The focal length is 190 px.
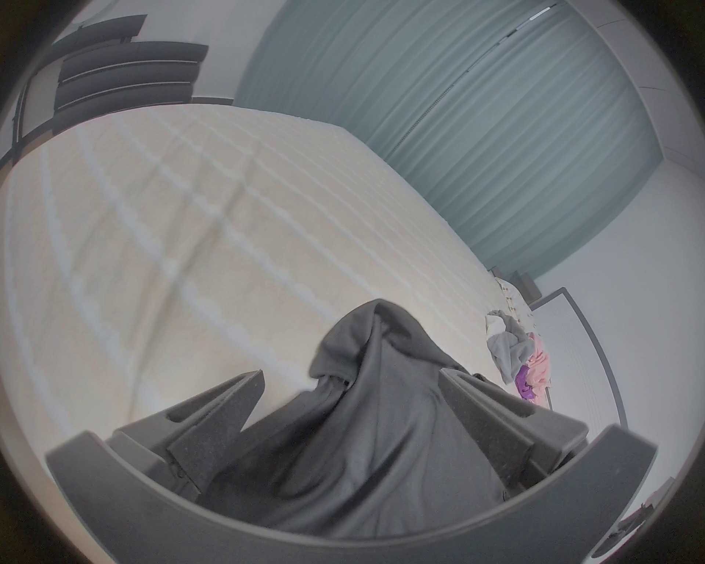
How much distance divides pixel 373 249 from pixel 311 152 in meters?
0.33

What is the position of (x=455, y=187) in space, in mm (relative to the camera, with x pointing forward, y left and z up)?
(1211, -769, 698)

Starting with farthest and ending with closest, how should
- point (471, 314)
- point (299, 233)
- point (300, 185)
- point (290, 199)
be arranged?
point (471, 314)
point (300, 185)
point (290, 199)
point (299, 233)

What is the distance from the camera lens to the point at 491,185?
3.606 feet

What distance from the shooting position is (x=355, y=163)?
60.8cm

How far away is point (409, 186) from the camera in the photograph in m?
1.01

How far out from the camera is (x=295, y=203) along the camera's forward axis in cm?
27.2

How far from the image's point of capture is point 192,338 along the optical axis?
0.11m

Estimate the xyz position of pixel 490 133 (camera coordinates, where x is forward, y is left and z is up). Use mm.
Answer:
(897, -946, 1005)

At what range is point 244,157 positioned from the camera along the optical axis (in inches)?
10.28

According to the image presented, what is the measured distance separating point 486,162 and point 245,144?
148.4cm

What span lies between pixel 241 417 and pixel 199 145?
1.215 ft

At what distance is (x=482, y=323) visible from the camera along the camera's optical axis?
501mm

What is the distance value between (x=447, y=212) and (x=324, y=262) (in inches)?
56.79

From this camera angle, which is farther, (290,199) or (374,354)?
(290,199)

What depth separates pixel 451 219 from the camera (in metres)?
1.36

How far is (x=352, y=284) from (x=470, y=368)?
298 millimetres

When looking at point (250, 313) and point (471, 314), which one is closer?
point (250, 313)

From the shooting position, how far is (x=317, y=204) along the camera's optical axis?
0.30 m

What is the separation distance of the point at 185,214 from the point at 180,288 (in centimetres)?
8.9

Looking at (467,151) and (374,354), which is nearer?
(374,354)

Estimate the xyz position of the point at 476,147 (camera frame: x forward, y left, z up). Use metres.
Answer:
(0.995, -0.862, 0.926)

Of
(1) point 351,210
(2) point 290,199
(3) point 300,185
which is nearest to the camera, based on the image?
(2) point 290,199
